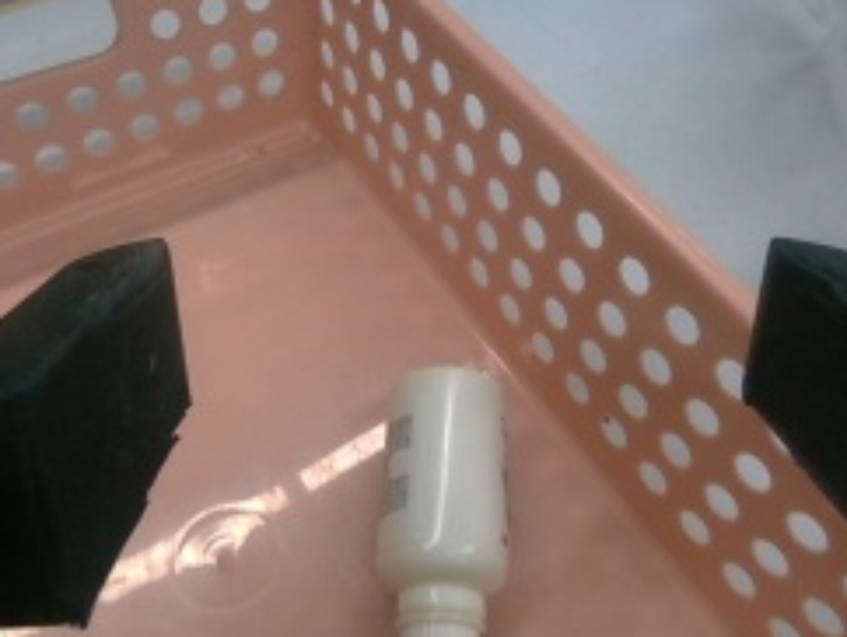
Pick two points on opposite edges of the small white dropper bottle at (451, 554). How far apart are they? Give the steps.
True span ≈ 2.9 cm
Opposite edges: (379, 554), (505, 554)
Span in the image = 505 − 379 = 126 px
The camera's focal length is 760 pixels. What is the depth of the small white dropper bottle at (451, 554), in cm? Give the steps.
Depth = focal length × true span / span in the image = 760 × 2.9 / 126 = 17.5 cm
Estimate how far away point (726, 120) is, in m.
0.30
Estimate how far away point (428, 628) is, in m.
0.16
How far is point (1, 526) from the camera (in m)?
0.07
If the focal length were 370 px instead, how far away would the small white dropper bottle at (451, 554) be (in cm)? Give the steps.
Depth = focal length × true span / span in the image = 370 × 2.9 / 126 = 8.5 cm
